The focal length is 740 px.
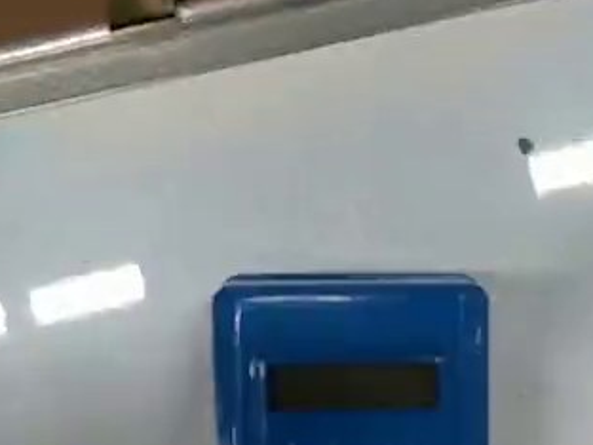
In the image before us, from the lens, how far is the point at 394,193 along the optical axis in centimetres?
16.9

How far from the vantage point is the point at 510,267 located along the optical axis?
6.39 inches

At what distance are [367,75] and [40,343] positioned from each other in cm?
10.0

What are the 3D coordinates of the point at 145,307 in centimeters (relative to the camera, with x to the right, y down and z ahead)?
(-3.5, 2.0, 17.9)

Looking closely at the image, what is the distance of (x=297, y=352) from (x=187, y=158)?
0.07m

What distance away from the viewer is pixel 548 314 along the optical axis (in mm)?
160

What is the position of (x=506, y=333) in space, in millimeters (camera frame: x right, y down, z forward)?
(48, 25, 161)

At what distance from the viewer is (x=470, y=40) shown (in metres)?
0.17

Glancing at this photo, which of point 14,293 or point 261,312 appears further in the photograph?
point 14,293

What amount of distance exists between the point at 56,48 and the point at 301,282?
0.303ft

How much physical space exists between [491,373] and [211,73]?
0.313 feet

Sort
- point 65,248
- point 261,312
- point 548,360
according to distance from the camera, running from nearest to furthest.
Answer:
point 261,312
point 548,360
point 65,248

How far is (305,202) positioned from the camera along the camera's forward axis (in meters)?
0.17

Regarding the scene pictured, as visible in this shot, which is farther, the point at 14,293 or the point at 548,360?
the point at 14,293

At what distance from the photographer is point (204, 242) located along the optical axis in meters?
0.18

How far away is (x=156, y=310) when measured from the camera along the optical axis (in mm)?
178

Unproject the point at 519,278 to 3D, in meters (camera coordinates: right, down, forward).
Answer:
(0.051, 0.013, 0.162)

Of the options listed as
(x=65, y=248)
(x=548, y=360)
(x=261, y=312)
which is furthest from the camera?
(x=65, y=248)

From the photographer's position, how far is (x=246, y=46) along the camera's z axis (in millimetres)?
178

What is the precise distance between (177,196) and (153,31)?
3.9 cm

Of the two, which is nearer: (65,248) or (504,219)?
(504,219)

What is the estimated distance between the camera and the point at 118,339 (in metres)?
0.18
